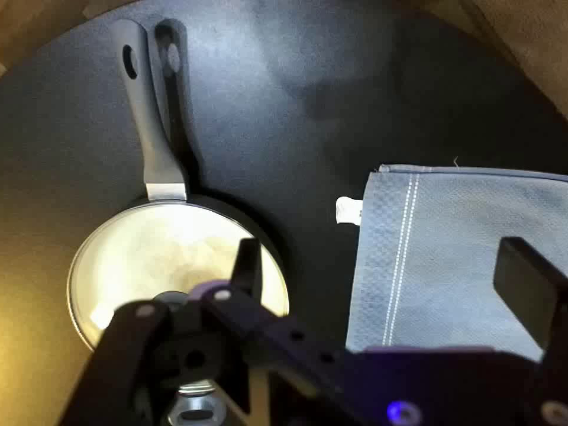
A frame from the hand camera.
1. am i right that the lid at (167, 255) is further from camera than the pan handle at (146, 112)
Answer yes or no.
Yes
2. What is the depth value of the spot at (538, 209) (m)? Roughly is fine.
0.54
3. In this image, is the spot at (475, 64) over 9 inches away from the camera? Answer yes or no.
Yes
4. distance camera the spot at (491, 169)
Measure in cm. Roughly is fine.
54
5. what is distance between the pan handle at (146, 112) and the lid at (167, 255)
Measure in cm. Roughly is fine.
20
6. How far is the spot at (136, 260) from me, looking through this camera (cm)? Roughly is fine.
59
